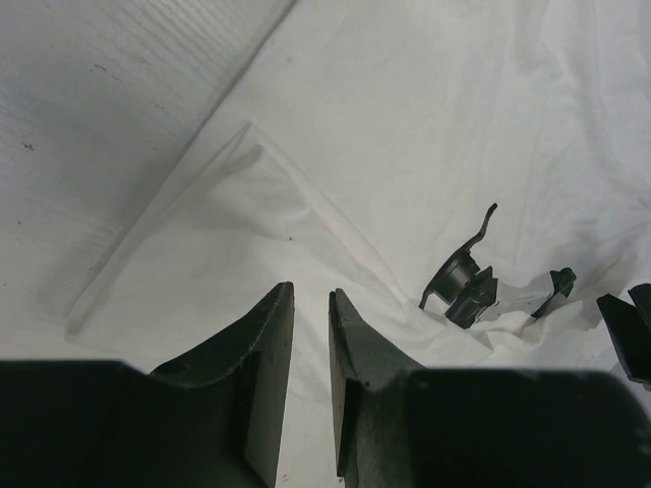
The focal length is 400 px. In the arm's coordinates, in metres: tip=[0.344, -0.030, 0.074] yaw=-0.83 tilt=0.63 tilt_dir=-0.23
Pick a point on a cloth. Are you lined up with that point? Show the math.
Cloth: pixel (364, 144)
Spot straight below the gripper: (252, 229)
Gap right in the image ≈ 0.064 m
Gap up in the image ≈ 0.031 m
Image right, in the arm's axes = (cos(yaw), sin(yaw)) = (cos(-0.83), sin(-0.83)) = (0.675, -0.738)
Image up, in the arm's axes = (-sin(yaw), cos(yaw)) = (0.738, 0.675)
Move = gap right * image right + gap up * image up = 0.064 * (0.675, -0.738) + 0.031 * (0.738, 0.675) = (0.066, -0.026) m
Target = tip + move = (0.344, -0.030) + (0.066, -0.026) = (0.410, -0.056) m
Distance to move = sqrt(0.066^2 + (-0.026)^2) = 0.071 m
Lined up (within 0.02 m)? 0.071 >= 0.02, so no
